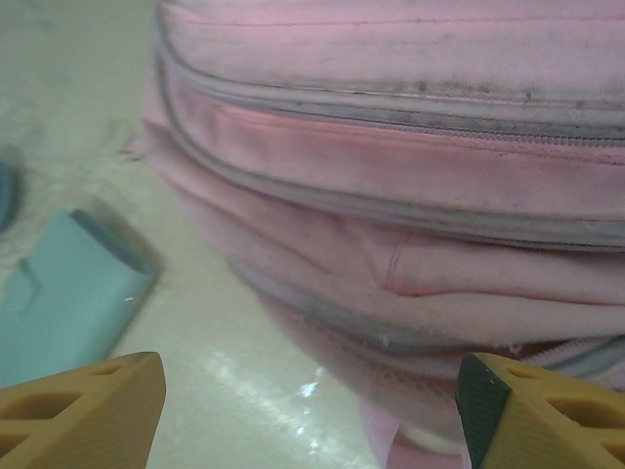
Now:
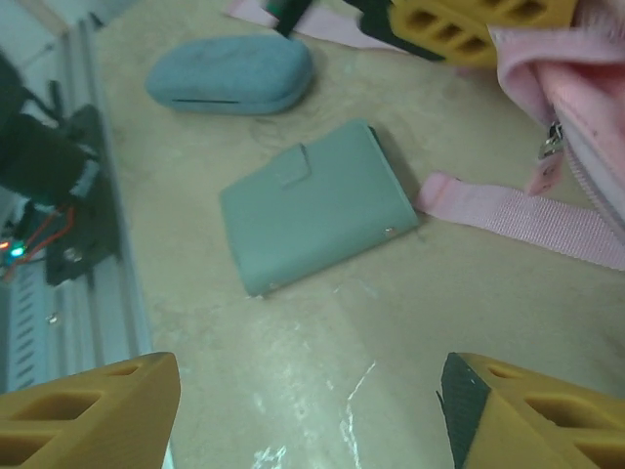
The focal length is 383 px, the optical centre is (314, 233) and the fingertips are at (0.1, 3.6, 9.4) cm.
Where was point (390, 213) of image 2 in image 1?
[125, 284]
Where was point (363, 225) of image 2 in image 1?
[106, 309]
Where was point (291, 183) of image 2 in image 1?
[25, 305]
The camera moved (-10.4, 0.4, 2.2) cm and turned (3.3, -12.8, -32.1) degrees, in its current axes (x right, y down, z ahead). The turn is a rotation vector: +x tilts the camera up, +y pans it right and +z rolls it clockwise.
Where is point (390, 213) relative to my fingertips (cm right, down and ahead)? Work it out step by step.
In image 1: (125, 284)
Lens distortion: small
Without the rotation = (125, 284) rotated by (-3.3, 12.8, 32.1) degrees = (214, 223)
Shift in x = 214 - 390 = -176 px
Pixels from centre = 214 - 314 = -100 px
Depth = (focal length × move right - pixels from centre × move ahead) / shift = (383 × (-10.4) - (-100) × 2.2) / (-176) = (-3983.2 - (-220)) / (-176) = -3763.2 / (-176) = 21.4 cm
Right of the camera = (x - centre x) × depth / focal length = (390 - 314) × 21.4 / 383 = 4.2 cm
Down from the camera = (y - centre y) × depth / focal length = (213 - 233) × 21.4 / 383 = -1.1 cm
From the fingertips = (right, down, depth) - fingertips = (4.2, -1.1, 21.4) - (0.1, 3.6, 9.4) = (4.1, -4.7, 12.0) cm
Between the fingers? no
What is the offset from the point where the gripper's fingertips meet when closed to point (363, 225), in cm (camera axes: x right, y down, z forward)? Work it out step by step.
In image 1: (106, 309)
Lens distortion: small
Without the rotation = (106, 309) rotated by (-3.3, 12.8, 32.1) degrees = (189, 233)
Shift in x = 189 - 363 = -174 px
Pixels from centre = 189 - 314 = -125 px
Depth = (focal length × move right - pixels from centre × move ahead) / shift = (383 × (-10.4) - (-125) × 2.2) / (-174) = (-3983.2 - (-275)) / (-174) = -3708.2 / (-174) = 21.3 cm
Right of the camera = (x - centre x) × depth / focal length = (363 - 314) × 21.3 / 383 = 2.7 cm
Down from the camera = (y - centre y) × depth / focal length = (225 - 233) × 21.3 / 383 = -0.4 cm
From the fingertips = (right, down, depth) - fingertips = (2.7, -0.4, 21.3) - (0.1, 3.6, 9.4) = (2.6, -4.0, 11.9) cm
Between the fingers? no
